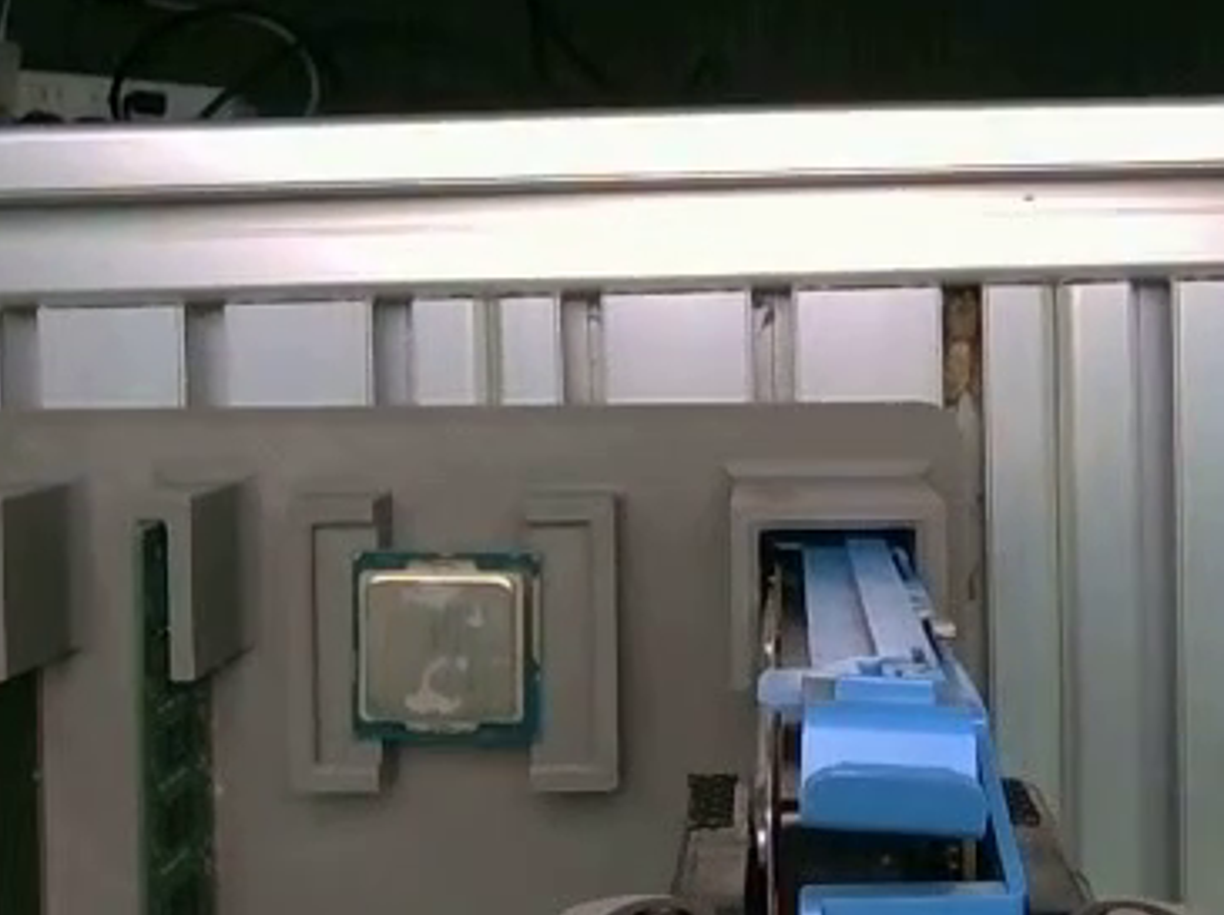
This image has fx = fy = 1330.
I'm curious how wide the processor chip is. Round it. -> Approximately 3 centimetres.
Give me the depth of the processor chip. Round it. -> Approximately 26 centimetres.
